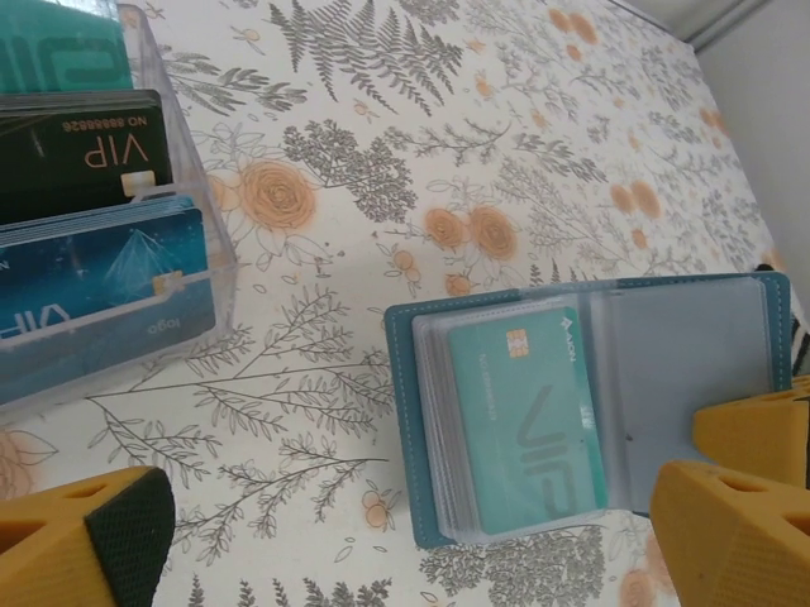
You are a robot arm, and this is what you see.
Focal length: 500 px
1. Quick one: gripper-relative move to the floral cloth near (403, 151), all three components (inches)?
left by 0.1in, up by 0.9in and forward by 10.2in
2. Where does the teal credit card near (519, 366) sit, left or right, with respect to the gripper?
right
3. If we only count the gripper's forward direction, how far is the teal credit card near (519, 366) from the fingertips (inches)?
approximately 3.9in
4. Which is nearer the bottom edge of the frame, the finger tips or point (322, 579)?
point (322, 579)
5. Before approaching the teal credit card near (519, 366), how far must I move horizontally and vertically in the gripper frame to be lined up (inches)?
right by 1.8in and down by 1.4in
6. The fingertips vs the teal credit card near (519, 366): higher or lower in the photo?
lower
